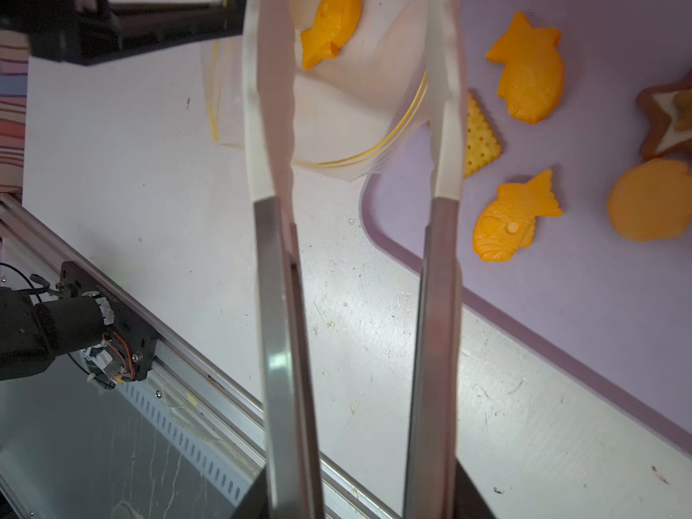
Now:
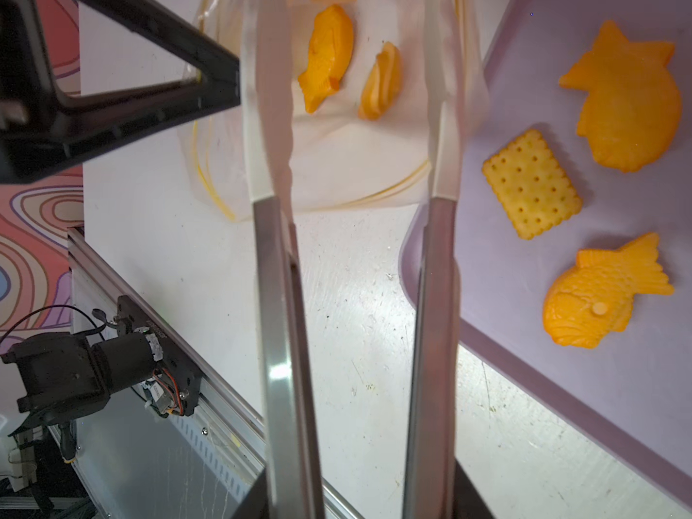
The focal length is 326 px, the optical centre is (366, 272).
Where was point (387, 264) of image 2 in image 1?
[348, 210]
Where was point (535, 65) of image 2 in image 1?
[468, 42]
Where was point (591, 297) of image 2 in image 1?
[506, 218]
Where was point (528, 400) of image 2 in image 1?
[462, 316]
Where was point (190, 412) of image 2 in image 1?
[142, 377]
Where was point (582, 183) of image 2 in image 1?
[500, 134]
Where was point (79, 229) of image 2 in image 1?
[15, 195]
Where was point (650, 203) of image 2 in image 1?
[548, 149]
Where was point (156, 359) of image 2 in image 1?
[107, 322]
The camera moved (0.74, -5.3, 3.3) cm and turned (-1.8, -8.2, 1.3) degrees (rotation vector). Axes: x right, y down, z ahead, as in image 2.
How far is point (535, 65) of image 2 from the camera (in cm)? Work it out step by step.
Same point in image 1: (468, 42)
Lens distortion: small, but non-square pixels can throw off triangulation
Estimated depth ≈ 17.6 cm
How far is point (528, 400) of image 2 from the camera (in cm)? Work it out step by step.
Same point in image 1: (462, 316)
Lens distortion: small, but non-square pixels can throw off triangulation
Estimated depth ≈ 20.4 cm
